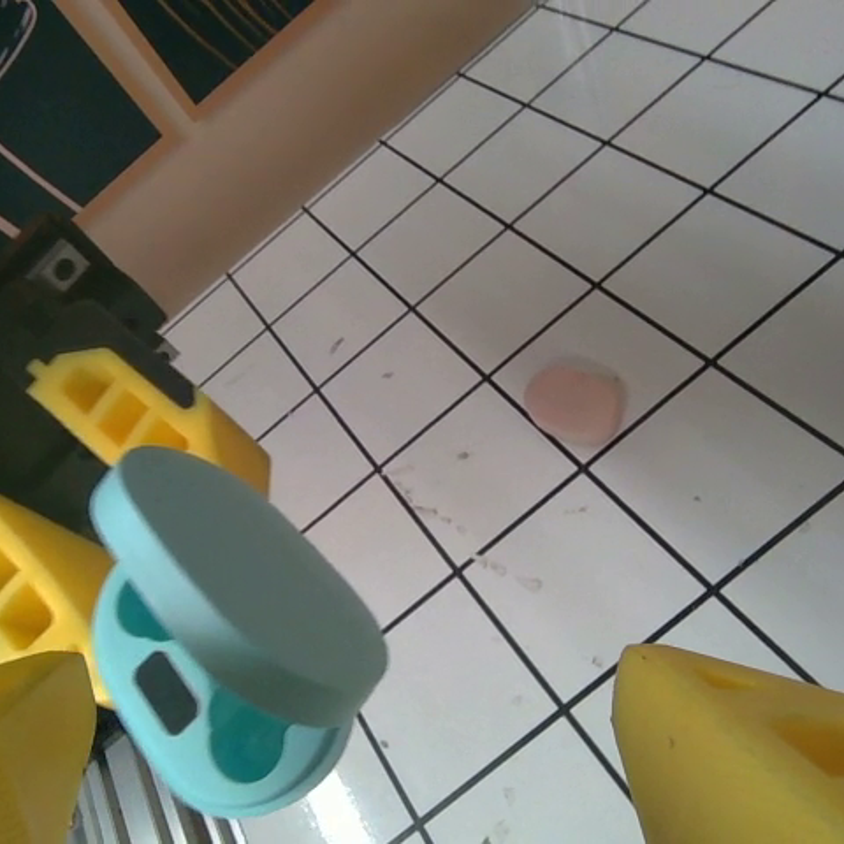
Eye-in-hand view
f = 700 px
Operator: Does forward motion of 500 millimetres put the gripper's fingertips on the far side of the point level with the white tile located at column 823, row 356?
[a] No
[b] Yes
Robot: b
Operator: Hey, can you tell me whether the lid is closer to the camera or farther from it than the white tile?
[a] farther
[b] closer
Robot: b
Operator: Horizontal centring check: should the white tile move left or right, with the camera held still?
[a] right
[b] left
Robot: b
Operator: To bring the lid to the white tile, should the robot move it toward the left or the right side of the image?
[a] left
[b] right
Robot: b
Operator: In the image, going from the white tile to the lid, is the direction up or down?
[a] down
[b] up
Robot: a
